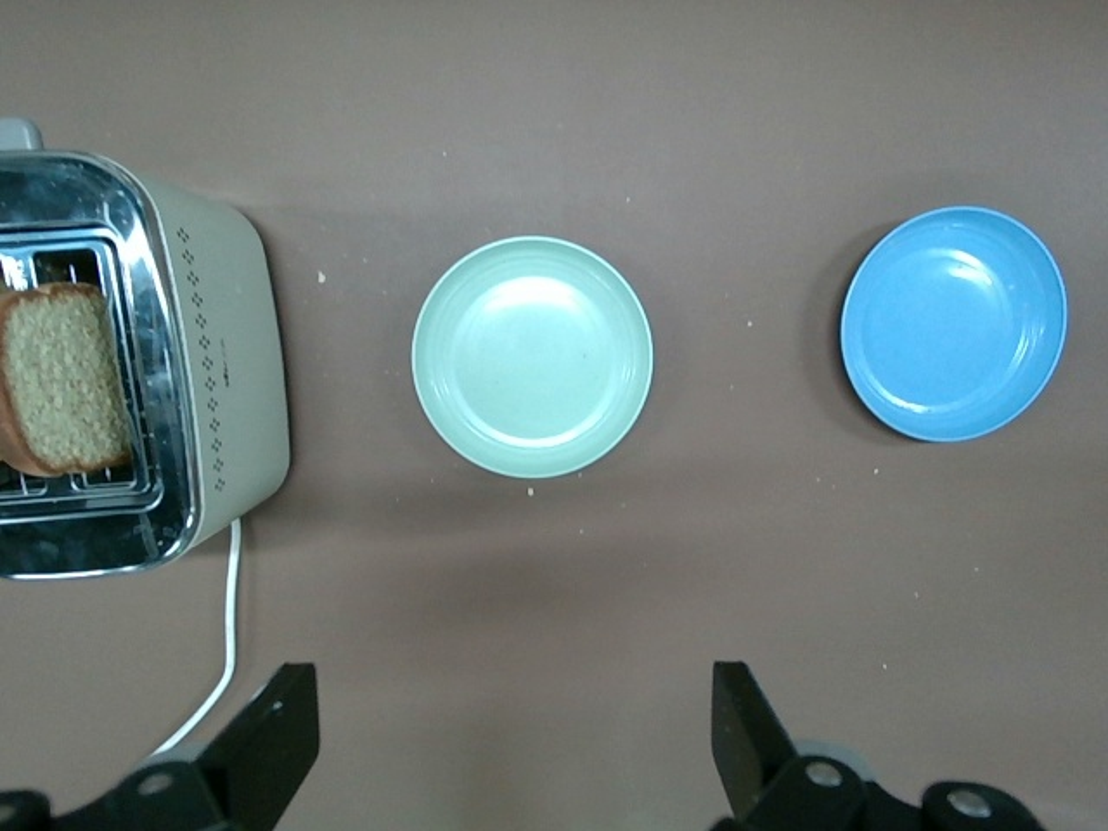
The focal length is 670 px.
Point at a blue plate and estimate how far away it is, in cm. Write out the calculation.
Pixel: (954, 324)
Edges: (953, 206), (953, 442)
Size in the image = 442 - 206 = 236 px
Real size ≈ 20.0 cm
Distance = focal length · real size / size in the image = 670 · 20.0 / 236 = 56.8 cm
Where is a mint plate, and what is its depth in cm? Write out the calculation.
Pixel: (532, 357)
Edges: (411, 358), (653, 358)
Size in the image = 653 - 411 = 242 px
Real size ≈ 20.0 cm
Distance = focal length · real size / size in the image = 670 · 20.0 / 242 = 55.4 cm
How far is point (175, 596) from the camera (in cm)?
59.3
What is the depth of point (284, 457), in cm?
55.3
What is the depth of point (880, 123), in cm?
56.1
